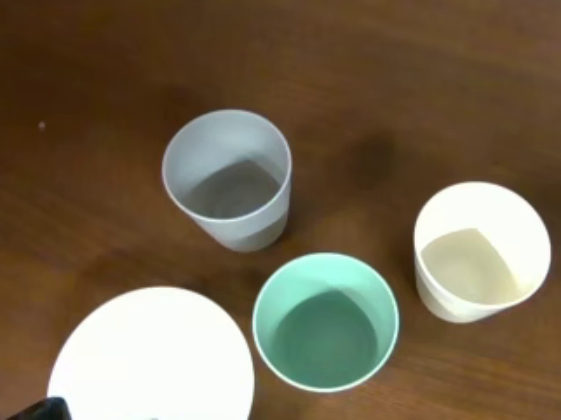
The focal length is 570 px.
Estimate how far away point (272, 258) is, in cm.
41.2
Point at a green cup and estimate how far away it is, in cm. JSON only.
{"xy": [326, 305], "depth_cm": 38.1}
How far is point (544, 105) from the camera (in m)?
0.463
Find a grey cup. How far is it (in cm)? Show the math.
Location: (225, 161)
Opposite edges: (164, 180), (290, 180)
Size in pixels = 290 - 164 = 126 px
Physical size ~ 8.6 cm
Depth = focal length * physical size / size in pixels = 570 * 8.6 / 126 = 38.9 cm
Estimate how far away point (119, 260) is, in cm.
41.2
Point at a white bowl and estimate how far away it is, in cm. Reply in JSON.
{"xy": [152, 379], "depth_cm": 37.5}
